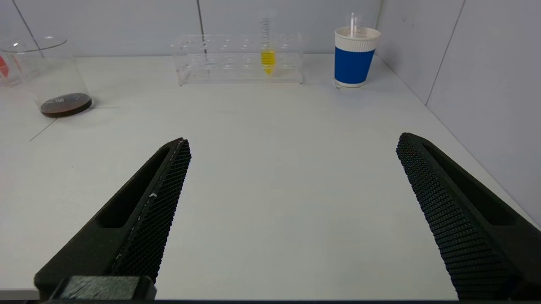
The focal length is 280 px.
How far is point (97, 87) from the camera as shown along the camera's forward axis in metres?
0.521

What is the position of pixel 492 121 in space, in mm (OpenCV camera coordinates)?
(250, -39, 310)

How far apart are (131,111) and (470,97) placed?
48.8 centimetres

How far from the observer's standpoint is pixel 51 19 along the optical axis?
2.021ft

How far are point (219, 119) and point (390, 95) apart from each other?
0.972 ft

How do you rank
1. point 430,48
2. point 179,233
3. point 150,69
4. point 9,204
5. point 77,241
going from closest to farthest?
point 77,241 < point 179,233 < point 9,204 < point 430,48 < point 150,69

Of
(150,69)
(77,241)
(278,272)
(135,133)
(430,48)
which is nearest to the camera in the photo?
(77,241)

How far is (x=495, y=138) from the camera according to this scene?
0.305 meters

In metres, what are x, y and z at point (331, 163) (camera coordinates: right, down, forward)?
(0.072, 0.009, 0.336)

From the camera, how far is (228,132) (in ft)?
1.282

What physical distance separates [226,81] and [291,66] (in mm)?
139

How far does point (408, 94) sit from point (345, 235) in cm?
33.7

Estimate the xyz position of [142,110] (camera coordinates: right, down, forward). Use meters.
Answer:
(-0.210, -0.073, 0.443)

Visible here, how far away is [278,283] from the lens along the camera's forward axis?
0.218 metres

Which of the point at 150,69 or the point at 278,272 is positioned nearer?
the point at 278,272

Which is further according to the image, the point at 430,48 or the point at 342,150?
the point at 430,48

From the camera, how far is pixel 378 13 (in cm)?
61.8

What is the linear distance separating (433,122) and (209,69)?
1.324 ft

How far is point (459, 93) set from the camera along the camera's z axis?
364 millimetres

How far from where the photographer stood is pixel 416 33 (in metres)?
0.469

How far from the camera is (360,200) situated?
287 millimetres

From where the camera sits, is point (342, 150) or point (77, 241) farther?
point (342, 150)

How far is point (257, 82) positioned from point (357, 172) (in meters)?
0.289
